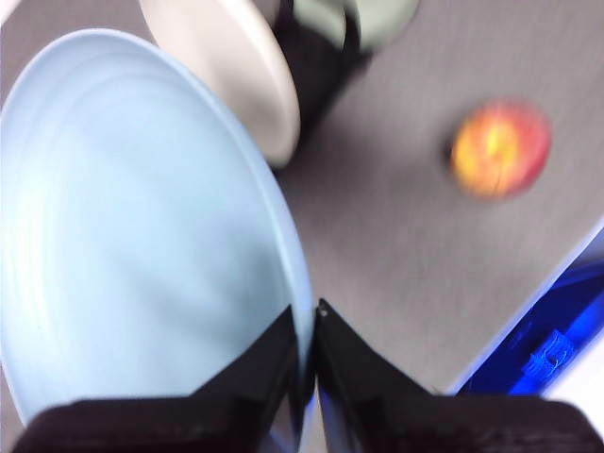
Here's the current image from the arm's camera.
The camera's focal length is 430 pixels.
estimated 3D distance, the blue plate at column 142, row 227 to the spot at pixel column 558, row 187	318mm
direct distance the table at column 396, row 245–the spot at pixel column 585, row 160	163mm
range the spot at pixel column 8, row 228 to the spot at pixel column 364, row 115	305mm
camera-to-blue plate at column 142, row 227 distance	192mm
depth at the table at column 396, row 245	384mm
